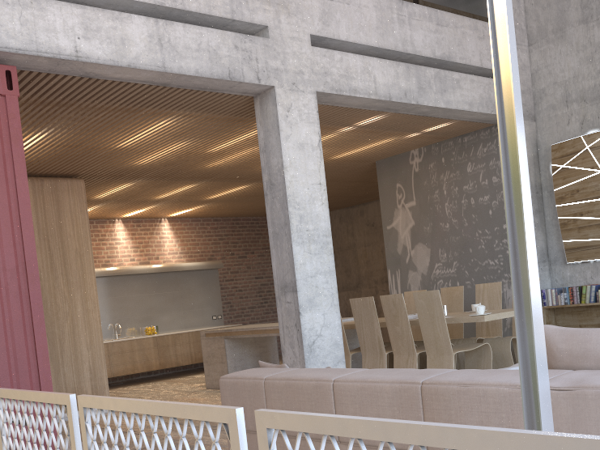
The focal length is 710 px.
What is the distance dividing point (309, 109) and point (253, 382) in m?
3.46

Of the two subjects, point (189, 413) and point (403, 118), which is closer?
point (189, 413)

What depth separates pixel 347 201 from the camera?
16.0 meters

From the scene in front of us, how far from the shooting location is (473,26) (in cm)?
916

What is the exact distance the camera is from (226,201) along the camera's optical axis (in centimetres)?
1377

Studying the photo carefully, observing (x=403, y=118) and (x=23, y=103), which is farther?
(x=403, y=118)

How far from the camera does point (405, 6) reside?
8341 mm

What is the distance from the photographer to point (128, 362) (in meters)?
12.7

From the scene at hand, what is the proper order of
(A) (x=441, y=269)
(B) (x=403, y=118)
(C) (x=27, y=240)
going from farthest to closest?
(A) (x=441, y=269), (B) (x=403, y=118), (C) (x=27, y=240)

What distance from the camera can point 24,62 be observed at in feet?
18.0

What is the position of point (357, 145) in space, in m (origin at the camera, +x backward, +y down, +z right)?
(-10.11, -1.08, 0.78)

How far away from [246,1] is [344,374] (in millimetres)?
4103

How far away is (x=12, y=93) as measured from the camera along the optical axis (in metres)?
5.30

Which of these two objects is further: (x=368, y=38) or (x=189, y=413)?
(x=368, y=38)

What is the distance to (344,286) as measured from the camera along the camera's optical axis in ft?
55.9

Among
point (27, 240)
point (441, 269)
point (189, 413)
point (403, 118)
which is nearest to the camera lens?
point (189, 413)

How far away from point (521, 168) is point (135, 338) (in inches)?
451

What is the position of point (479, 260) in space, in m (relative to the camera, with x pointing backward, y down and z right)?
(-10.06, 0.50, 2.49)

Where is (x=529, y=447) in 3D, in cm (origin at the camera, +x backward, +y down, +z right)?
(-105, 33, 34)

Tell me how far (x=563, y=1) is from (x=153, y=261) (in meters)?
8.83

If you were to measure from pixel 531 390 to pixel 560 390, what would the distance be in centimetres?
71

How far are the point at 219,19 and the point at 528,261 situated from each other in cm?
499

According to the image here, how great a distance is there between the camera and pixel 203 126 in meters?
8.02
